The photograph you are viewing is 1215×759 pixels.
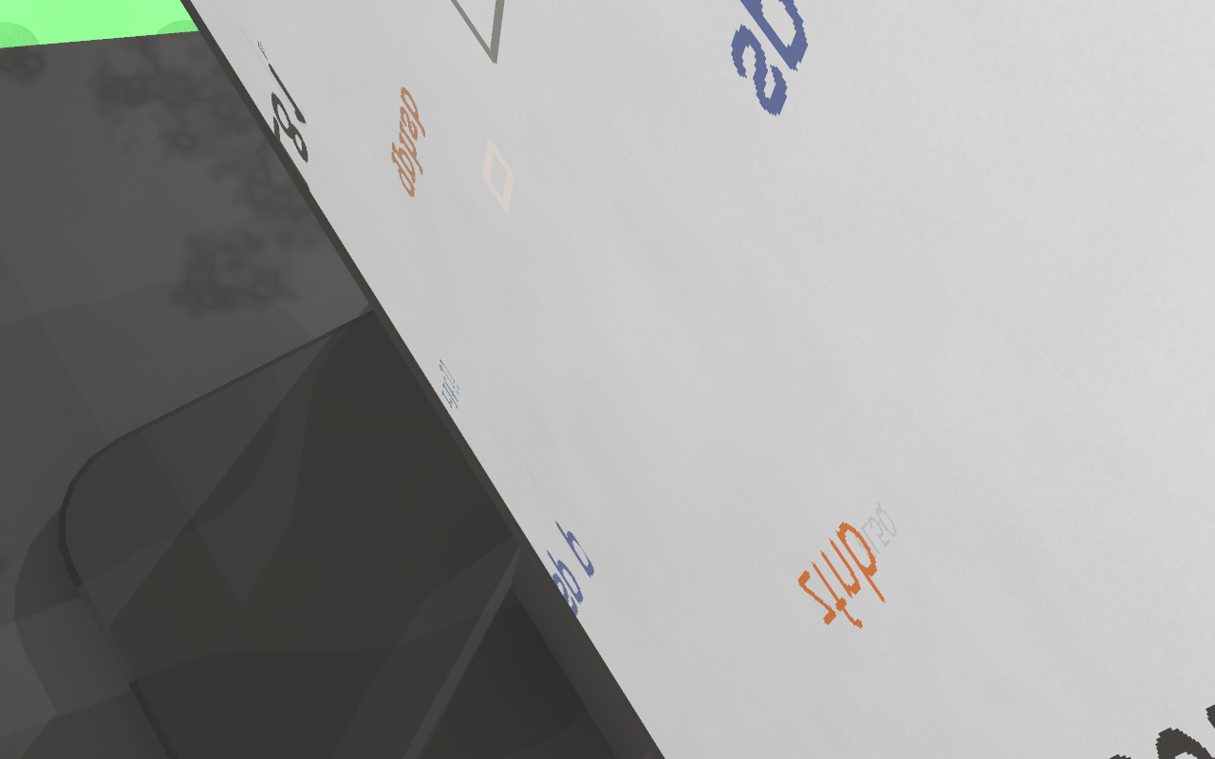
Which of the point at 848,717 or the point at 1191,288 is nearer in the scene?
the point at 1191,288

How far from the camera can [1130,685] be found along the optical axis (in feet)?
0.593

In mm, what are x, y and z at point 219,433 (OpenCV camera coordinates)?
(-97, 13, 463)

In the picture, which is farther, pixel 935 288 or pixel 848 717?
pixel 848 717

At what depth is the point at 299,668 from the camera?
44.3 centimetres

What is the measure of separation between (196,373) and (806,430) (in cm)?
28.8

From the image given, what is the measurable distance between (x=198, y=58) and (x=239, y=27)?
0.139 metres

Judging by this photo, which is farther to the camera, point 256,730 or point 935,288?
point 256,730

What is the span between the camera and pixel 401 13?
0.282 m

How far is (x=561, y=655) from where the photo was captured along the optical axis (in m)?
0.444

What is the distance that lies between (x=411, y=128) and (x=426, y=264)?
0.128 ft

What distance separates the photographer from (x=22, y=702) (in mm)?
441

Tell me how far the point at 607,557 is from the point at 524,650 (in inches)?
5.17

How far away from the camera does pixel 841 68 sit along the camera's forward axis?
0.173 meters

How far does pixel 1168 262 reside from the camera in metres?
0.143

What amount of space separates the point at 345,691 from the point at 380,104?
17.6 cm

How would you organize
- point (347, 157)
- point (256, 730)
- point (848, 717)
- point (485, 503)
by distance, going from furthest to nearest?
point (485, 503) > point (256, 730) > point (347, 157) > point (848, 717)

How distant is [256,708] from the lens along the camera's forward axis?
0.438m

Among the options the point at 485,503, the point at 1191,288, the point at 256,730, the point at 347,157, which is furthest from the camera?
the point at 485,503

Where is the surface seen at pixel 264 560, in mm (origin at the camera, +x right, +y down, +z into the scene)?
(-84, 44, 452)

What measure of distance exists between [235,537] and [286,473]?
20 millimetres

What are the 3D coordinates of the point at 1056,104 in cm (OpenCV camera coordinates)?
(3.5, -2.2, 14.6)

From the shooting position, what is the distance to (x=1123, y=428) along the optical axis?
16.0 cm
